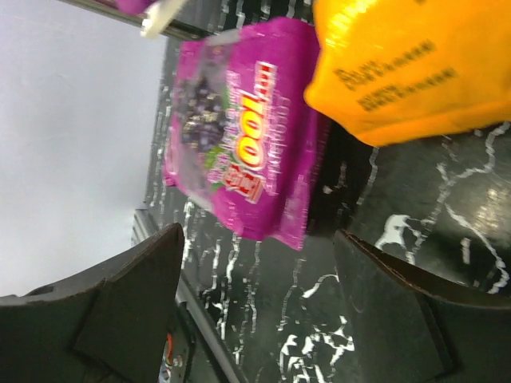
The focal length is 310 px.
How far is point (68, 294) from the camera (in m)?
0.069
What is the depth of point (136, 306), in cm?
9.1
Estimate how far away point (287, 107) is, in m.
0.171
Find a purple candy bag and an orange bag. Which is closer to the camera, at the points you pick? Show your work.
Purple candy bag: at (245, 148), depth ~ 19.3 cm
Orange bag: at (409, 69), depth ~ 10.2 cm
Depths: 10.2 < 19.3
Closer to the camera: orange bag
